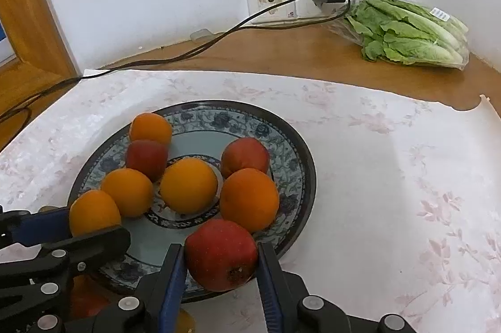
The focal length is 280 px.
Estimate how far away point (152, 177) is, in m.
0.190
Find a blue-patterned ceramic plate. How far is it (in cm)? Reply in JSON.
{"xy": [203, 126], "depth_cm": 23.5}
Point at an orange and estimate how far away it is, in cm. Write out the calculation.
Location: (250, 196)
Edge pixels: (223, 185), (276, 213)
Size in the image = √((276 - 223)² + (213 - 185)²) = 60 px
True size ≈ 3.3 cm
Depth = focal length · true size / size in the image = 280 · 3.3 / 60 = 15.4 cm
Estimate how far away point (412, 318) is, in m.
0.109
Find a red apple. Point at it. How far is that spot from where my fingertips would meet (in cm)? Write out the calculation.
Where the fingertips would meet: pixel (225, 256), depth ≈ 12.9 cm
Red apple: pixel (221, 252), depth ≈ 10.7 cm
Forward = object depth - fingertip depth = 10.7 - 12.9 = -2.2 cm
Right of the fingertips ≈ -0.2 cm
Down from the fingertips ≈ -0.8 cm
Distance = √(forward² + right² + down²) = √((-2.2)² + (-0.2)² + (-0.8)²) = 2.3 cm
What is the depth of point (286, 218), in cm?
15.6
